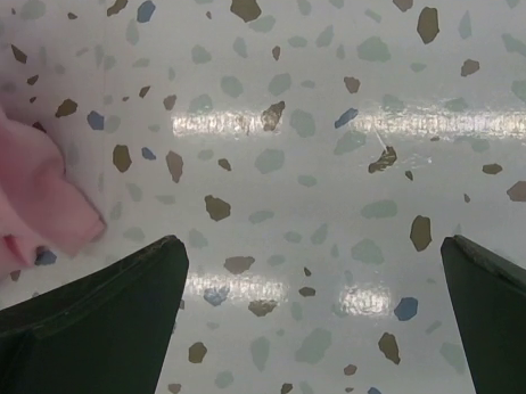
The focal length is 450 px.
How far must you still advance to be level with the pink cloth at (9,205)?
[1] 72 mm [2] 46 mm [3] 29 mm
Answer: [1]
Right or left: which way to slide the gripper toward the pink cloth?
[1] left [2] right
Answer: [1]
